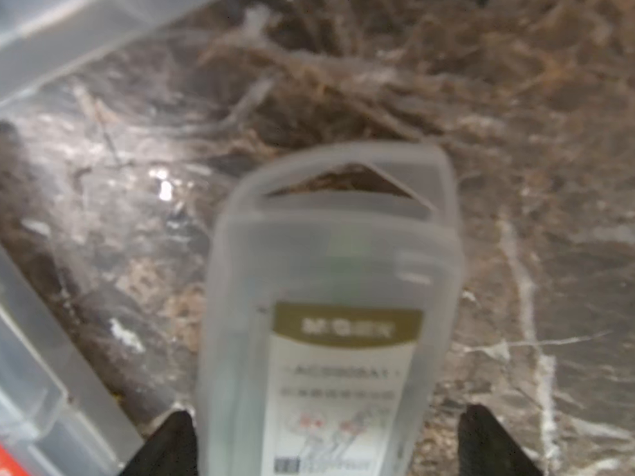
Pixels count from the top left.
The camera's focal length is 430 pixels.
Compare the depth of pixel (634, 2) and pixel (529, 280); which is closer to the camera? pixel (634, 2)
how far is it pixel (103, 88) to pixel (338, 134)
Report lengths in millimetres. 39
Could you work out the distance between pixel (634, 2) and pixel (543, 119) (millimetres)? 20
In this image, is pixel (543, 119) over 100mm away from the camera? Nope.
Give an estimate of the distance between pixel (491, 210) and pixel (529, 280). Report lengths in millimetres. 20
depth from camera for pixel (338, 134)
Report lengths in millimetres. 73
